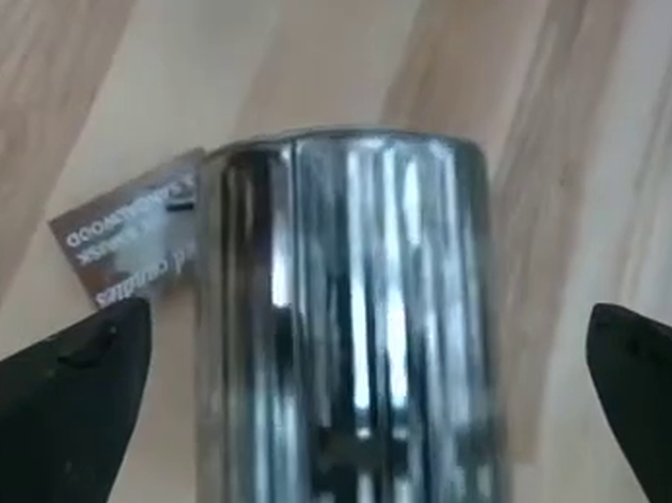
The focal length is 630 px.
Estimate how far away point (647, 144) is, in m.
0.224
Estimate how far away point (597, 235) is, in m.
0.216
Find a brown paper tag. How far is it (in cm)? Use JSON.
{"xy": [125, 237], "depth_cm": 19.5}
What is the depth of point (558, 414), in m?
0.204
